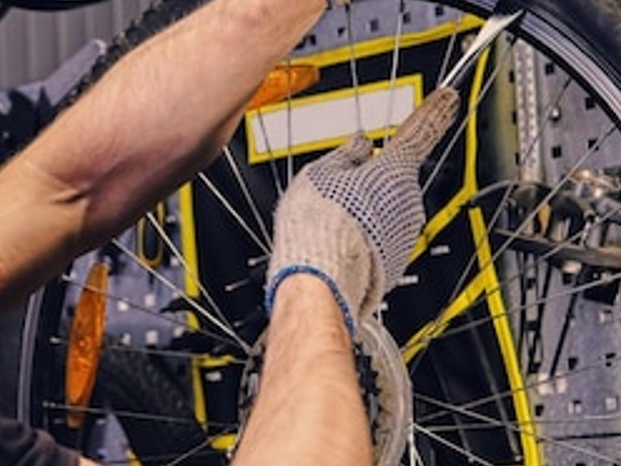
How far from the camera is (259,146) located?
2055 millimetres

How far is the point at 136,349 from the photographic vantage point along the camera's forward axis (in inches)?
80.5

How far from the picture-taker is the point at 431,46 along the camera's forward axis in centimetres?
194

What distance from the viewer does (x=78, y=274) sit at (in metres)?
2.14

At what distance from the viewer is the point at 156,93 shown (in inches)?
65.4

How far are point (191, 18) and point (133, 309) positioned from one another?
60 centimetres

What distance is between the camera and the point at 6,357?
1.99 m

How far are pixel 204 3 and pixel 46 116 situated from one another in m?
0.54

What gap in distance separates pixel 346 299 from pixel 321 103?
2.05ft

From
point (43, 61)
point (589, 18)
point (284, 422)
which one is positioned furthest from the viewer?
point (43, 61)

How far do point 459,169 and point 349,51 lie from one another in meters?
0.20

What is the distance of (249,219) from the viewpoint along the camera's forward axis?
207 centimetres

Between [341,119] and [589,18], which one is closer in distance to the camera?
[589,18]

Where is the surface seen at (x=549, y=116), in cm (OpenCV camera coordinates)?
(24, -12, 183)

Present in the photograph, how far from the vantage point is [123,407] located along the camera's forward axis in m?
2.02

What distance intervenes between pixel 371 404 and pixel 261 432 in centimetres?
30

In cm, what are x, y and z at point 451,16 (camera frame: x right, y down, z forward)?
(15, -23, 194)

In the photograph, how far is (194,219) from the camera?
2092mm

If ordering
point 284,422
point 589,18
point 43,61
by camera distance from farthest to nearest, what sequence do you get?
1. point 43,61
2. point 589,18
3. point 284,422

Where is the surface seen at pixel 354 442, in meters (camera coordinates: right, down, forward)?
(0.03, 0.15, 1.28)

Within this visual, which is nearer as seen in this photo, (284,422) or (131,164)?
(284,422)

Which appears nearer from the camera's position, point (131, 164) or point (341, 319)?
point (341, 319)

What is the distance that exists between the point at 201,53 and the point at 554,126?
406mm
